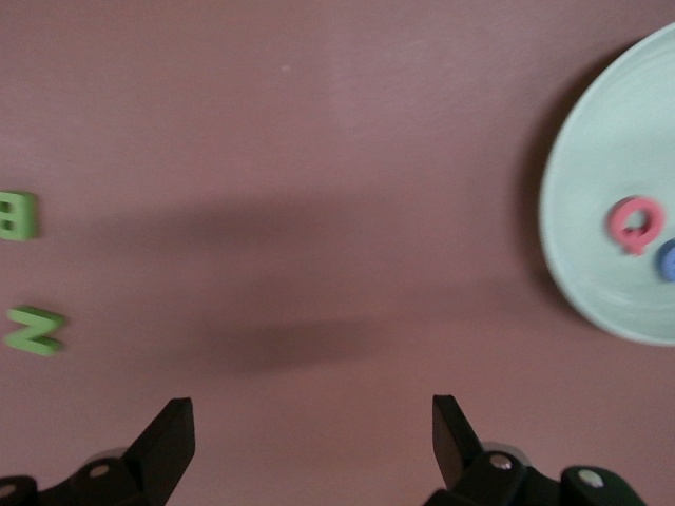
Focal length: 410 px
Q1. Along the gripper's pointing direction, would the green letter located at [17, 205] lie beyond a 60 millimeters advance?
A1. Yep.

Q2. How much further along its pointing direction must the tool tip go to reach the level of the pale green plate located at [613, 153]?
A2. Still 0.105 meters.

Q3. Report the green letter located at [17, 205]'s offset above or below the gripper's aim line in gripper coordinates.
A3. You'd move 0.080 meters up.

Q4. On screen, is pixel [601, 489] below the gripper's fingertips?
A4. Yep.

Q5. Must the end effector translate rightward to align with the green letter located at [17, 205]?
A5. Nope.

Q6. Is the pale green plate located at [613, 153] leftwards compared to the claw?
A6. Nope.

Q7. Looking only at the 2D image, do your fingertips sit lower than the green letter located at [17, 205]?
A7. Yep.

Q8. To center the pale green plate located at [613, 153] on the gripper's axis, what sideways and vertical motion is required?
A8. It's 0.185 meters right and 0.113 meters up.

